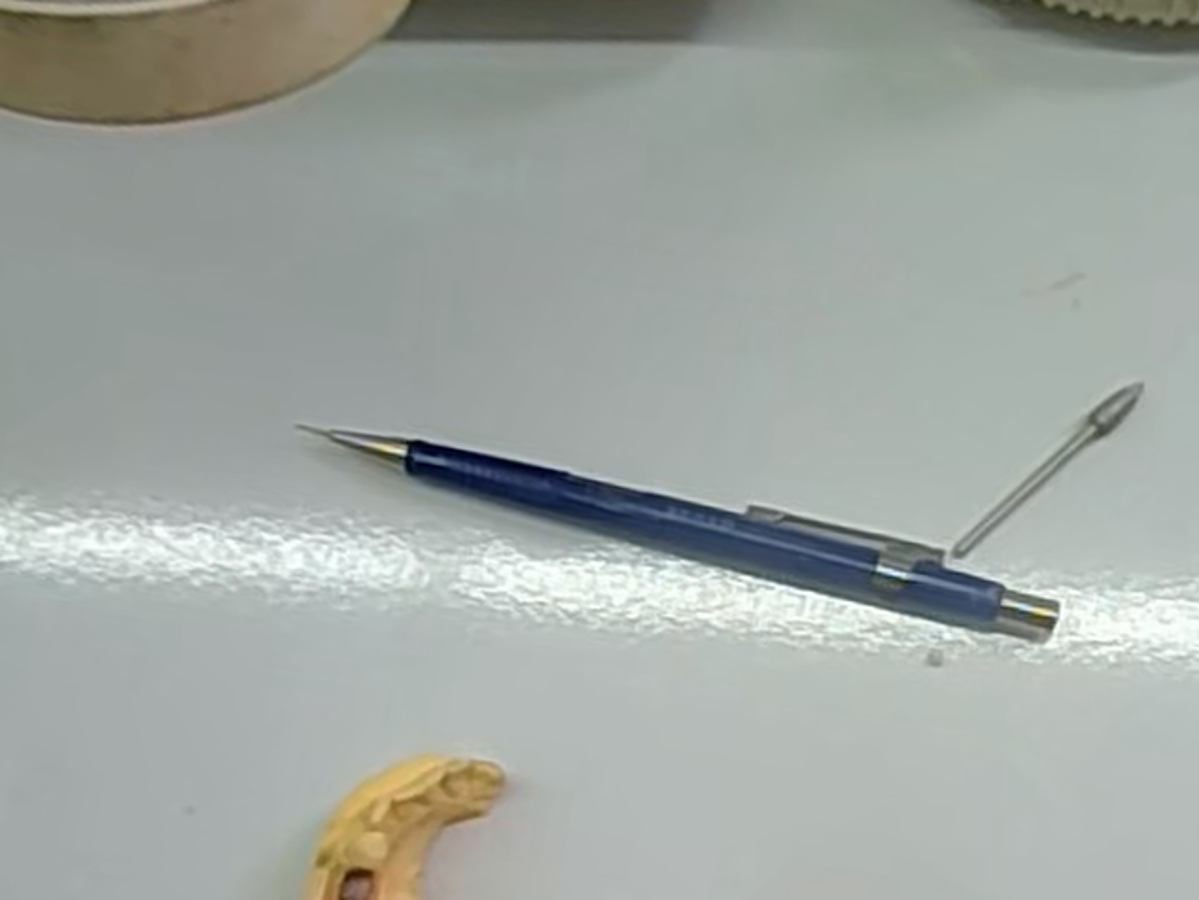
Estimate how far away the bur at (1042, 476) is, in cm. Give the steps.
Edges: (947, 556), (1143, 385)
Physical size across the view ≈ 4.7 cm
Size in pixels = √((1143 − 947)² + (556 − 385)²) = 260 px
Focal length ≈ 1450 px
Depth = focal length × physical size ÷ size in pixels = 1450 × 4.7 ÷ 260 = 26.2 cm
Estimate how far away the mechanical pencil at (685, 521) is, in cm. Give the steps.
Edges: (306, 429), (1059, 618)
Physical size across the view ≈ 14.1 cm
Size in pixels = √((1059 − 306)² + (618 − 429)²) = 776 px
Depth = focal length × physical size ÷ size in pixels = 1450 × 14.1 ÷ 776 = 26.3 cm
